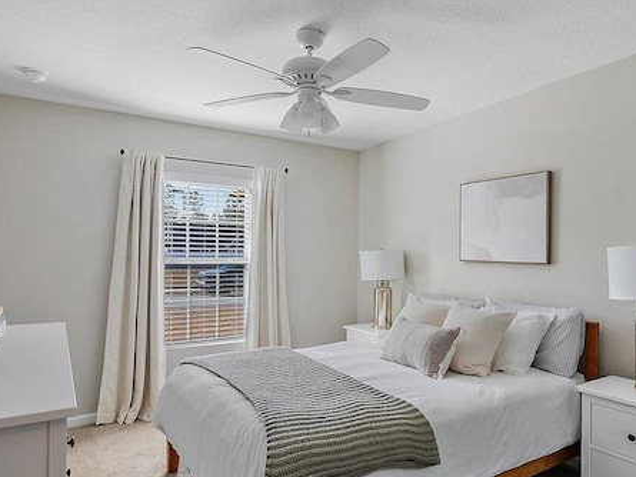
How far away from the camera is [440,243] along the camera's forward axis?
398 centimetres

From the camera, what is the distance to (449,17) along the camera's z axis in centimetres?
224

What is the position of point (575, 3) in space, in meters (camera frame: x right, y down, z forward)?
(1.18, -1.08, 2.06)

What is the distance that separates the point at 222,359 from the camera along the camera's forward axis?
2.89 meters

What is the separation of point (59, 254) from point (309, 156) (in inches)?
93.5

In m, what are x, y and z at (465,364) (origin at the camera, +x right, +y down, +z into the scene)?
(0.86, 0.74, 2.64)

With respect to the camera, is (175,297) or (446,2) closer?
(446,2)

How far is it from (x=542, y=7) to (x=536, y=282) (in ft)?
5.84

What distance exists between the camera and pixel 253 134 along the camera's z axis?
4528 mm

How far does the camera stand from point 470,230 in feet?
11.9

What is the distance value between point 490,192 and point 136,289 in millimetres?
2903

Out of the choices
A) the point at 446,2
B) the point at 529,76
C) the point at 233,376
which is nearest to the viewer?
the point at 446,2

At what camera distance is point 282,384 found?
2.35 meters

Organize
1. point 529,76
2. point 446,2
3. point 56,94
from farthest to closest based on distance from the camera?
point 56,94, point 529,76, point 446,2

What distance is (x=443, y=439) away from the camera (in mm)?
2033

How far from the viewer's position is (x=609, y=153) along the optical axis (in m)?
2.70

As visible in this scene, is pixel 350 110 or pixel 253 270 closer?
pixel 350 110

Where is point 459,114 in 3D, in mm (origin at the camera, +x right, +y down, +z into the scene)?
(1170, -1015, 3759)

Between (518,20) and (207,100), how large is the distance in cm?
224

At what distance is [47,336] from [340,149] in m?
3.31

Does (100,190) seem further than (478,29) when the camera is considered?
Yes

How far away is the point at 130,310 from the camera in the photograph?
3.87m

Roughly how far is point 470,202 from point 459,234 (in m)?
0.31
